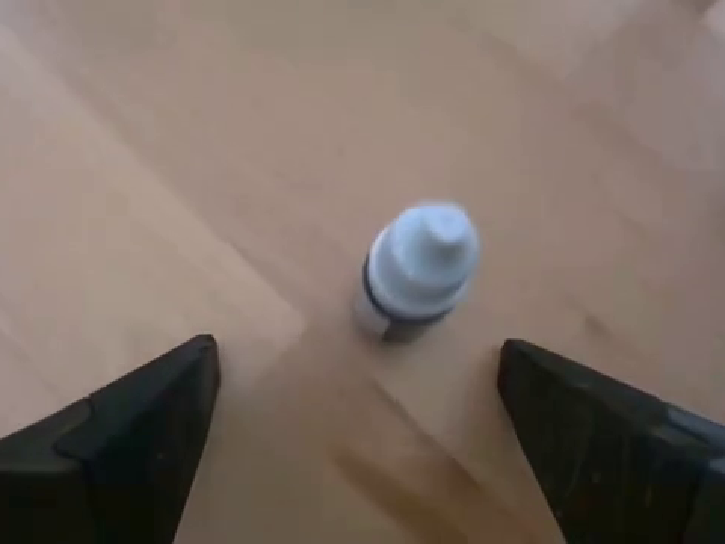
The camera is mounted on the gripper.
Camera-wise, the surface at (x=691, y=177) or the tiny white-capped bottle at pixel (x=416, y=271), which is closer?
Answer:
The tiny white-capped bottle at pixel (x=416, y=271)
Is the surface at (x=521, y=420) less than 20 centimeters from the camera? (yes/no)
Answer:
Yes
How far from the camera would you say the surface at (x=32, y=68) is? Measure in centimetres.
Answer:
12.6 centimeters
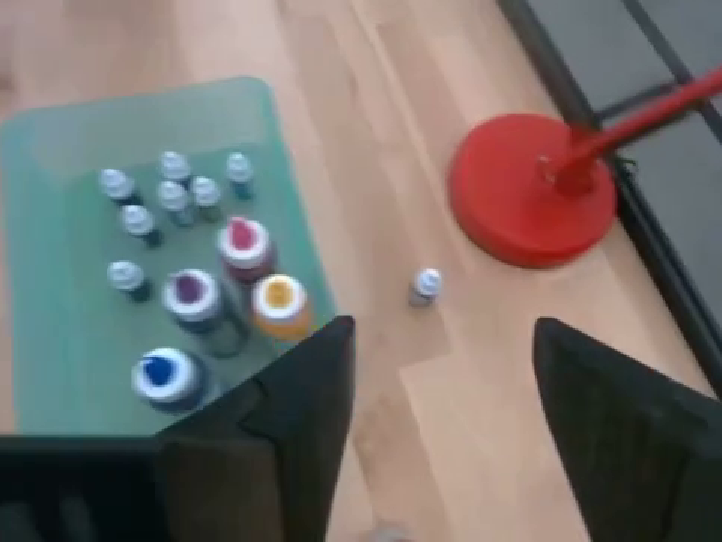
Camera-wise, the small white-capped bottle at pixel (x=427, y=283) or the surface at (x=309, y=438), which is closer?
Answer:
The surface at (x=309, y=438)
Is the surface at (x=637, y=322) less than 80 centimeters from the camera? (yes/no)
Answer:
Yes
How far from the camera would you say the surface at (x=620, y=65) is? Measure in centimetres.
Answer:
173.8 centimeters
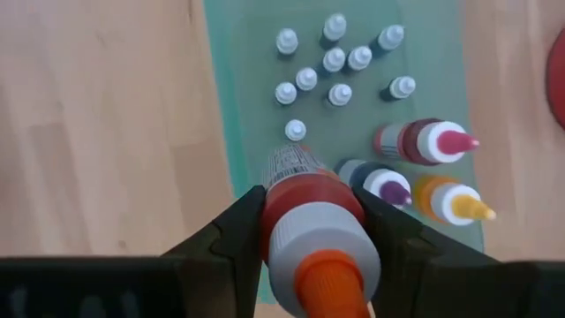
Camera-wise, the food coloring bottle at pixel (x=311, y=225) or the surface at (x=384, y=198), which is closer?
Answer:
The food coloring bottle at pixel (x=311, y=225)
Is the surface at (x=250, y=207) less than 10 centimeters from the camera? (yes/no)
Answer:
Yes
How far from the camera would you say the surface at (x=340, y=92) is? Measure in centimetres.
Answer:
23.9 centimeters
